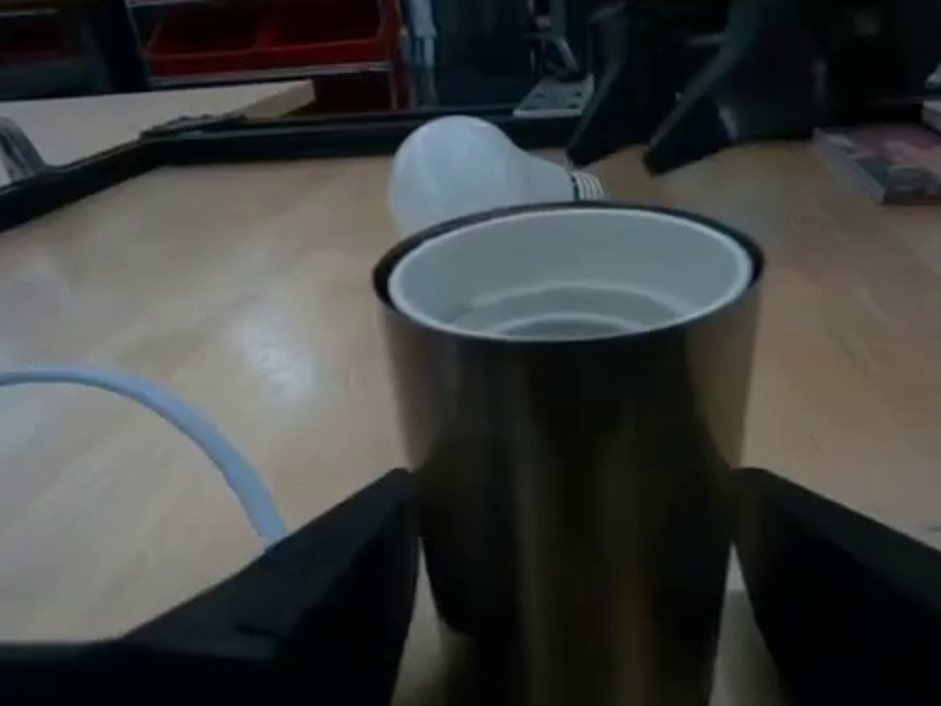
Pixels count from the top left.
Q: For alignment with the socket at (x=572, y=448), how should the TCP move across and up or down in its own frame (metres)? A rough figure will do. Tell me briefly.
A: You'd go 0.00m left and 0.02m up.
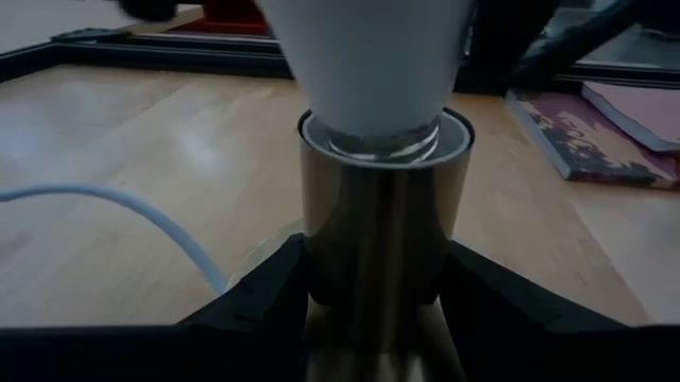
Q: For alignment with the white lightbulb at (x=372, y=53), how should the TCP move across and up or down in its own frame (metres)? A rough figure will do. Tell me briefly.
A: You'd go 0.01m left and 0.06m up.
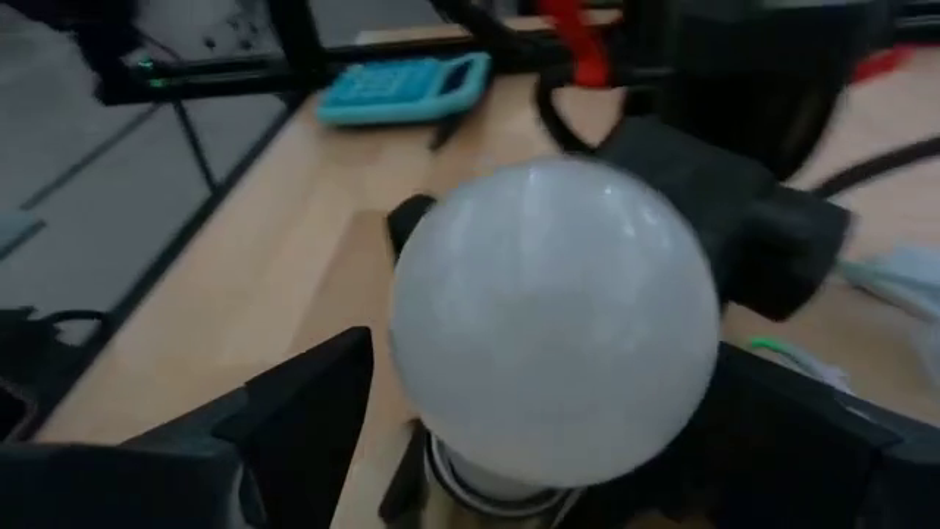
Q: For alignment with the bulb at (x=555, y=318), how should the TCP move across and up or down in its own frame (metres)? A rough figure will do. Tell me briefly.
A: You'd go 0.00m right and 0.02m up.
